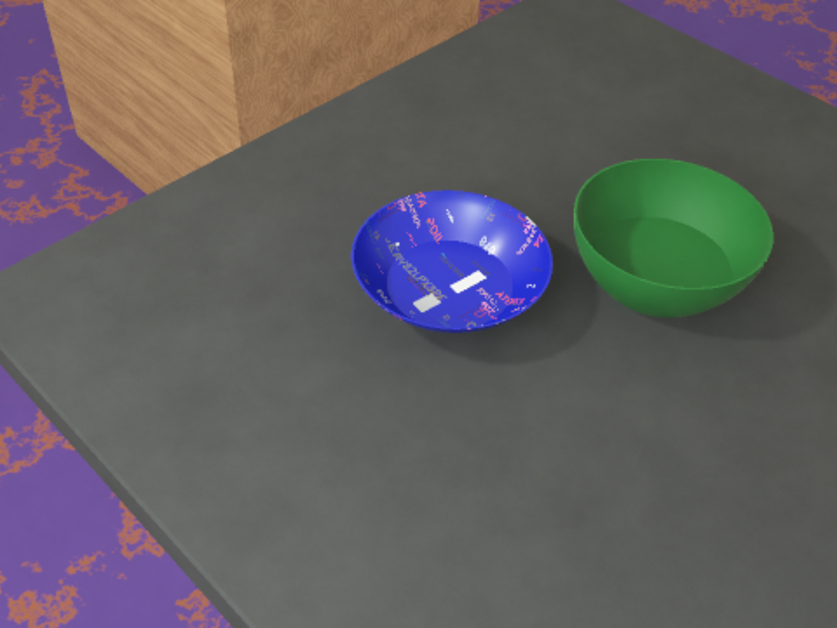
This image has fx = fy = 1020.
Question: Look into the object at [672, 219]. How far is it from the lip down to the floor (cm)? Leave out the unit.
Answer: 4

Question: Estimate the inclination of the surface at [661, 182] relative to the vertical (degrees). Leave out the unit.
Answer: 18

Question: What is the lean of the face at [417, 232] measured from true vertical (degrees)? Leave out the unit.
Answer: 46

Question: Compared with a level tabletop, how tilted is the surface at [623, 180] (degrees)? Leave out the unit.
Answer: 75

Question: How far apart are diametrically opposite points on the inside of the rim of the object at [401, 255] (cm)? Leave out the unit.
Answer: 12

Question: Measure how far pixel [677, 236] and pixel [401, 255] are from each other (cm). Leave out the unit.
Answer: 18

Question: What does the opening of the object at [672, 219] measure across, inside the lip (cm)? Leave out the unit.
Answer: 12

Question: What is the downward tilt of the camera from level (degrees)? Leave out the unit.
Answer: 47

